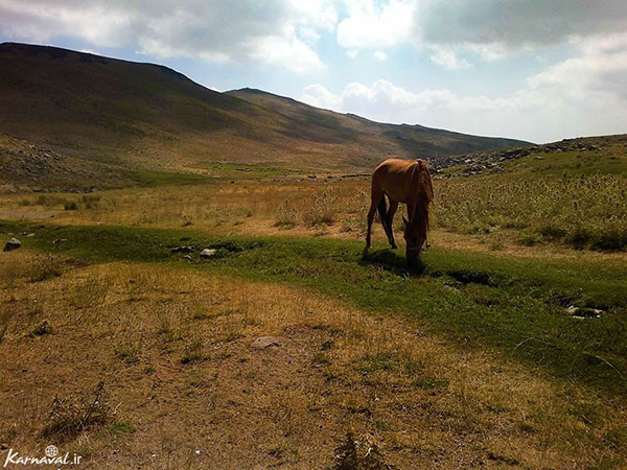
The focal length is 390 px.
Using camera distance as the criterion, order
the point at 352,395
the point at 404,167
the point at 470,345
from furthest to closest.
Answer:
the point at 404,167
the point at 470,345
the point at 352,395

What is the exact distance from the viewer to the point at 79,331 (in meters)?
8.31

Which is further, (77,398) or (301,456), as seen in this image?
(77,398)

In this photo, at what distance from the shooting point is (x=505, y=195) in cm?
1811

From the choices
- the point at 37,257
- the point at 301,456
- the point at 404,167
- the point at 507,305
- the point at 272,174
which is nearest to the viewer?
the point at 301,456

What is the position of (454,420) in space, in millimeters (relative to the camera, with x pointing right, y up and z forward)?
(1829, -2414, 5055)

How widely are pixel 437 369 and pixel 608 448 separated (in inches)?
90.5

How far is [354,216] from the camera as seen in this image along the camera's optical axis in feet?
63.3

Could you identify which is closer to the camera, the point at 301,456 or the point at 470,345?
the point at 301,456

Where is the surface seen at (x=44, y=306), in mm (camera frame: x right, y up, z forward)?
(-6798, -1808, 9812)

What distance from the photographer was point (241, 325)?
839 cm

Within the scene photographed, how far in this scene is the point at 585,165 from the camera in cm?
2939

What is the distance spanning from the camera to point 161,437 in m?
4.97

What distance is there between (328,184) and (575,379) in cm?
3597

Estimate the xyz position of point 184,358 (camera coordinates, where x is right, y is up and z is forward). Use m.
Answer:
(-2.32, -2.22, 6.97)

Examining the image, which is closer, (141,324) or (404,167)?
(141,324)

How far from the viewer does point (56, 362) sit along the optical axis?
704 cm

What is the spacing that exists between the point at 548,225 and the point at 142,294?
12700 mm

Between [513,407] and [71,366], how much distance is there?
23.5 ft

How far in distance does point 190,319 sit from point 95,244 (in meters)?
10.2

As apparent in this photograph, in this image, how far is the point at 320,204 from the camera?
22312 mm

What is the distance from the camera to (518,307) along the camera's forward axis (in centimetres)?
813

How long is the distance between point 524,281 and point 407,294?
8.97ft
